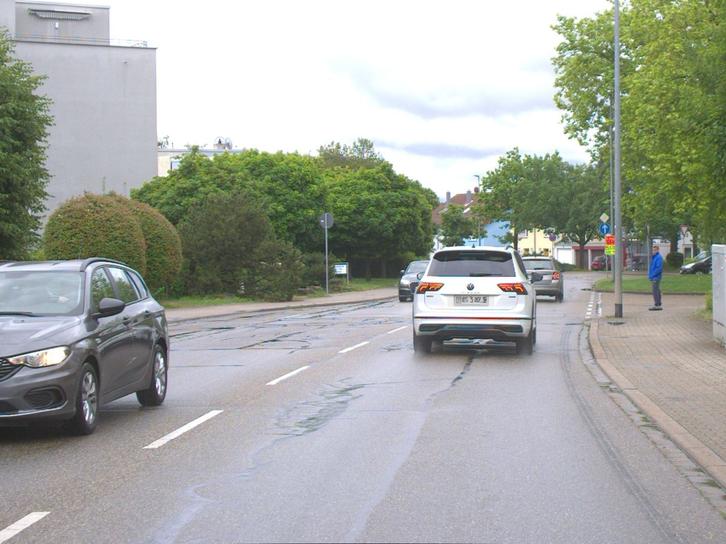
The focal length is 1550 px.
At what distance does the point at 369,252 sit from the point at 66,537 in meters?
68.6

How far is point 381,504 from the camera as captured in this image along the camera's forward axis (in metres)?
9.51

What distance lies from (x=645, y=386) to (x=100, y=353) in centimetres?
711

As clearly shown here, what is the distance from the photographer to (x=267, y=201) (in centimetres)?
5193

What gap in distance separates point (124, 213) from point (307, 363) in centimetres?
2447

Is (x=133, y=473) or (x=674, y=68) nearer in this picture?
(x=133, y=473)

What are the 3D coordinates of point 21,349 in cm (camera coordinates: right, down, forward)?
(-281, 63, 1278)

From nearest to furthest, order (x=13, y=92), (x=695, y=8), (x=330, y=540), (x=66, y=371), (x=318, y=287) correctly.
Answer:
(x=330, y=540) < (x=66, y=371) < (x=13, y=92) < (x=318, y=287) < (x=695, y=8)

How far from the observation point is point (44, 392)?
1275cm

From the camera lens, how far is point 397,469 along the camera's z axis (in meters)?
11.0

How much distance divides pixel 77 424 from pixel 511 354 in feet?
37.4

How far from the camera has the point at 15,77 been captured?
113 ft

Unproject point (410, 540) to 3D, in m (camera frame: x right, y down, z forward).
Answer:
(0.25, 1.40, 8.19)

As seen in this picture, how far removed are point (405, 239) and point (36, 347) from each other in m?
61.9

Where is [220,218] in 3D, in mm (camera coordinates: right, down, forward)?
(-4685, -1740, 51002)

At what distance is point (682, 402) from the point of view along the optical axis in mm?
15922

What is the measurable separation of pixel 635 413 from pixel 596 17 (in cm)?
6144

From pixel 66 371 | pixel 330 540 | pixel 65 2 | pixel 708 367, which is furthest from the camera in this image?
pixel 65 2

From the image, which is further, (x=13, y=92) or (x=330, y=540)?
(x=13, y=92)

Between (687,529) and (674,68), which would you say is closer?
(687,529)

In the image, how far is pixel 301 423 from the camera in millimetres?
13942

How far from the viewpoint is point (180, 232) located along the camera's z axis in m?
46.3

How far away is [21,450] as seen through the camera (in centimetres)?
1247
